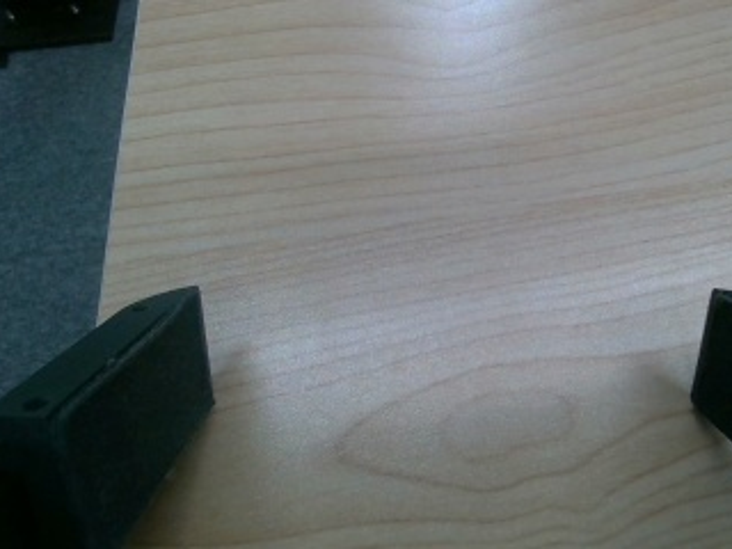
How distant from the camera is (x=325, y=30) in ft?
0.477

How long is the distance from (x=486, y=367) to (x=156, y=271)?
7.4 centimetres

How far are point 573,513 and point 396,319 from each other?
0.048 m

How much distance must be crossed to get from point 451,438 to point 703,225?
0.076 m

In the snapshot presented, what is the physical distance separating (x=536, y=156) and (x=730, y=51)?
7.1cm

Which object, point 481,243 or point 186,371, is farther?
point 481,243

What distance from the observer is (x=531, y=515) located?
84mm

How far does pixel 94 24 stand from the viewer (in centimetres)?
118.4

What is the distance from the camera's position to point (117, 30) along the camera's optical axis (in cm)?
118.5

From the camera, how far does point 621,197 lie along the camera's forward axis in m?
0.112

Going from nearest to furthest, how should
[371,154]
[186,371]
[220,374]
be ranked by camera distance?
[186,371] < [220,374] < [371,154]

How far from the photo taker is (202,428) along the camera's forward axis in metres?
0.096

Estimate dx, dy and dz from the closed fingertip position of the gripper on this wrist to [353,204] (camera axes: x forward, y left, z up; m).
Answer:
(0.004, 0.021, 0.024)

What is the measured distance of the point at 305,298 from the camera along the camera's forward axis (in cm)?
10.7

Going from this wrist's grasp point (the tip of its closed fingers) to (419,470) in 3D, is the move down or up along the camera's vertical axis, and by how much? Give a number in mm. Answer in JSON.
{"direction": "down", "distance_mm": 28}

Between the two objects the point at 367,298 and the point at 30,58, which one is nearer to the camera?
the point at 367,298

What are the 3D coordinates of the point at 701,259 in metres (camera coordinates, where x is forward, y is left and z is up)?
(0.103, -0.074, 0.003)

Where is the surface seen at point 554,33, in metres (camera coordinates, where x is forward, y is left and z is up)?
(0.139, -0.055, 0.070)

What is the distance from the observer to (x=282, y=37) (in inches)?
5.71

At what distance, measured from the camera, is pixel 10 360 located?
2.703 feet

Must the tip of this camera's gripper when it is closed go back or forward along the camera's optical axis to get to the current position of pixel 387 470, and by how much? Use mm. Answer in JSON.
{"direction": "back", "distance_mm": 23}

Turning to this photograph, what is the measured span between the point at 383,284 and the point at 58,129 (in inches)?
46.10

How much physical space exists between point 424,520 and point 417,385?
0.078 ft

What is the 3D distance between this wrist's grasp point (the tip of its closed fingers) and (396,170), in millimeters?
35

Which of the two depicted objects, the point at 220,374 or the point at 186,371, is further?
the point at 220,374

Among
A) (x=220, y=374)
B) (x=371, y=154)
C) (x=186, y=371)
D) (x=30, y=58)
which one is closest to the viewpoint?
(x=186, y=371)

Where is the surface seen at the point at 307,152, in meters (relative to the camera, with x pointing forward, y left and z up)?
(0.125, 0.014, 0.030)
